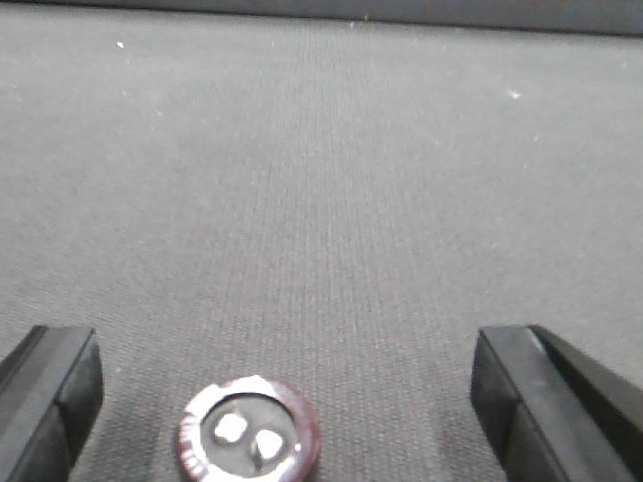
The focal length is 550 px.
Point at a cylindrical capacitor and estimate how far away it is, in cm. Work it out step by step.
Pixel: (249, 444)
Edge pixels: (179, 438), (320, 438)
Size in pixels = 320 − 179 = 141 px
Actual size ≈ 2.7 cm
Distance = focal length × actual size ÷ size in pixels = 550 × 2.7 ÷ 141 = 10.5 cm
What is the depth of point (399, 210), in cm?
25.3
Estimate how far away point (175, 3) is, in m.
0.510
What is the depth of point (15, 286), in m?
0.194
